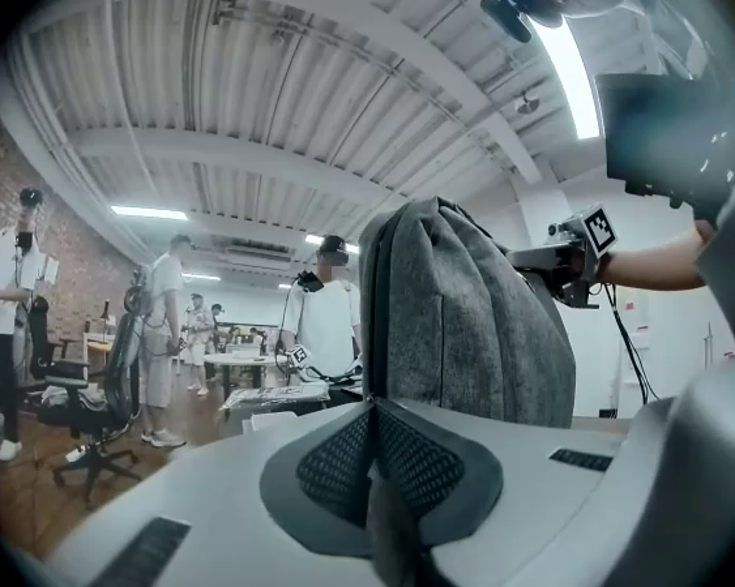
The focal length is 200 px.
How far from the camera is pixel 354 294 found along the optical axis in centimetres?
121.5

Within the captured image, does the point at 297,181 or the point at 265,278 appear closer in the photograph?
the point at 297,181

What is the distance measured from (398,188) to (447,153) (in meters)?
0.729

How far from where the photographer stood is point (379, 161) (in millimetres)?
2116

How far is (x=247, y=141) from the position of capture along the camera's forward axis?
163.7 cm

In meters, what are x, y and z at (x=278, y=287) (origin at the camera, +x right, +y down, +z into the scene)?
(-2.293, -0.159, 4.895)

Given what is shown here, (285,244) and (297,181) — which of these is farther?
(285,244)

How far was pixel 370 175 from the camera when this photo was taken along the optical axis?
234.5 cm

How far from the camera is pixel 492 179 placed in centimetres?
227.6

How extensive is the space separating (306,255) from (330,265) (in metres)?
3.653

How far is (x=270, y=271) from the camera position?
472.5cm

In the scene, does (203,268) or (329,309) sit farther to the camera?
(203,268)

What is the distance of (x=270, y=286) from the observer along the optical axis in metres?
4.808

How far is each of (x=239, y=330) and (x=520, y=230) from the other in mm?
5602

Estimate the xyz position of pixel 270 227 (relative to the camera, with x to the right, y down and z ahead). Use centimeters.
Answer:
(-175.1, -119.9, 332.3)

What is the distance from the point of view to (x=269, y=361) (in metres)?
1.903

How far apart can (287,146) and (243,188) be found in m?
1.033
